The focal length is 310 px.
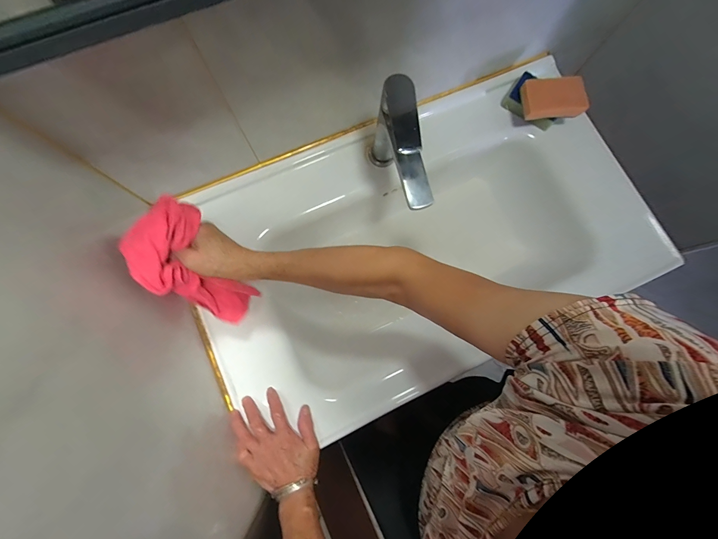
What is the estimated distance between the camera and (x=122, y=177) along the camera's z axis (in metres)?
0.429

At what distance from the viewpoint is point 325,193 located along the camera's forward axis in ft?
1.961

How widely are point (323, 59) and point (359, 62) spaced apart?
0.182 feet

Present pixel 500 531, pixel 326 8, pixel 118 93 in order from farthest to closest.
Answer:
1. pixel 326 8
2. pixel 118 93
3. pixel 500 531

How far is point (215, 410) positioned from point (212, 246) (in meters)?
0.243

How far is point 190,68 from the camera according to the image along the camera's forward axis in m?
0.382

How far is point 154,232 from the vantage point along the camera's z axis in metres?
0.339

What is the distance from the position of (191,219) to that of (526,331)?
361 mm

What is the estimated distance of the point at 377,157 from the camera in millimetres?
563

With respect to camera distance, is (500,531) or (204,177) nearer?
(500,531)

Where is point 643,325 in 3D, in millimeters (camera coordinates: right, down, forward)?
(179, 35, 193)

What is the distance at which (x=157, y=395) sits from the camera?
0.349 meters

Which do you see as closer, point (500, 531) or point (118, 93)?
point (500, 531)

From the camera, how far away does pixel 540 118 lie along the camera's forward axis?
556 mm

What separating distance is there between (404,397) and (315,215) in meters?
0.369

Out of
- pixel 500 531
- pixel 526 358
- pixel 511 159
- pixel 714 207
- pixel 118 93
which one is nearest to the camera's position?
pixel 500 531

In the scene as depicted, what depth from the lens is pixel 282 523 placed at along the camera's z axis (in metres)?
0.402

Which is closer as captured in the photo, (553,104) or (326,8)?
(326,8)

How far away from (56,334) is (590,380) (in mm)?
408

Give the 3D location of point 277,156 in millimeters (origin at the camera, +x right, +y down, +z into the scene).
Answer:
(-146, -202, 550)

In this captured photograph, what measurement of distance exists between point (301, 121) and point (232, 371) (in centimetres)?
43.0

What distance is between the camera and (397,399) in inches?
19.34

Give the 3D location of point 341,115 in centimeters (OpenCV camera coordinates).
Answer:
(-2.9, -26.3, 52.6)
